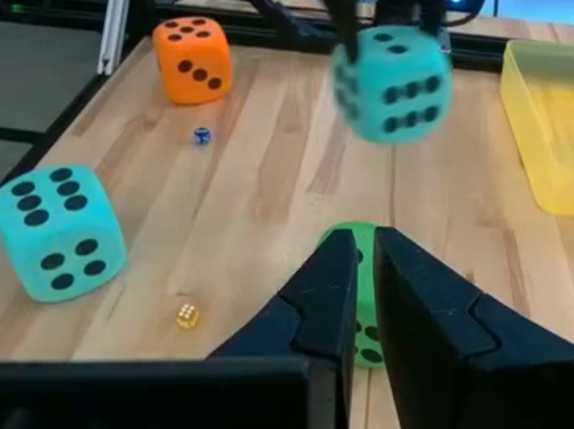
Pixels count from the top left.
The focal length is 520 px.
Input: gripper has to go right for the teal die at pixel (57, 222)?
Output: No.
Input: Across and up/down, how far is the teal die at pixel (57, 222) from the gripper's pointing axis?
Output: Left: 20.7cm and down: 11.4cm.
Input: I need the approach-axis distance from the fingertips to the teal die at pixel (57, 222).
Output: ~24.5cm.
